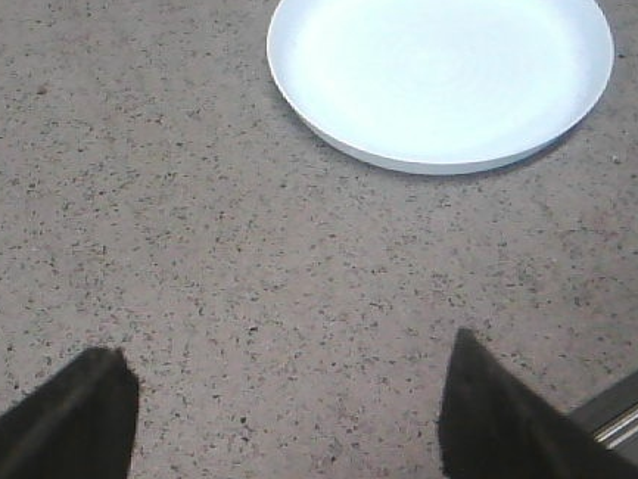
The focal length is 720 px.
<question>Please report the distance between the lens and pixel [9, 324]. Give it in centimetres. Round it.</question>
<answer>32 cm</answer>
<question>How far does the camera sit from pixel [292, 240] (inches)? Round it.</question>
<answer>14 in</answer>
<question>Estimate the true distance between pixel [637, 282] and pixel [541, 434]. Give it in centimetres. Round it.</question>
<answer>26 cm</answer>
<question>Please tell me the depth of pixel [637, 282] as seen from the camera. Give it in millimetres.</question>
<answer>327 mm</answer>
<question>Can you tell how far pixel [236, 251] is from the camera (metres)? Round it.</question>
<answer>0.34 m</answer>
